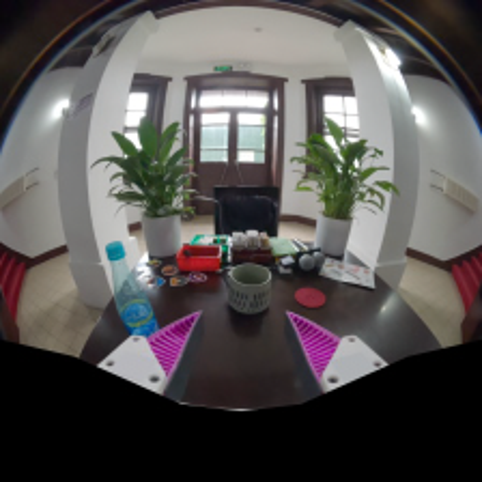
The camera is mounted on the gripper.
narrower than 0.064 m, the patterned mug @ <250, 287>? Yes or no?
No.
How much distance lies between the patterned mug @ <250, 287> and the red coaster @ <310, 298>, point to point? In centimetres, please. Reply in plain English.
The distance separating the patterned mug @ <250, 287> and the red coaster @ <310, 298> is roughly 20.0 cm.
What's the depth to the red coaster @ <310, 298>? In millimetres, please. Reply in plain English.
Seen from the camera, the red coaster @ <310, 298> lies at a depth of 475 mm.
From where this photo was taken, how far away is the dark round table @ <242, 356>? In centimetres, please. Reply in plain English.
In camera coordinates, the dark round table @ <242, 356> has a depth of 30.9 cm.
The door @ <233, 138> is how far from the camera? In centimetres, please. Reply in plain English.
In this image, the depth of the door @ <233, 138> is roughly 325.3 cm.
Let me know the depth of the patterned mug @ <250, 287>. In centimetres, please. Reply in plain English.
The camera is separated from the patterned mug @ <250, 287> by 38.8 cm.
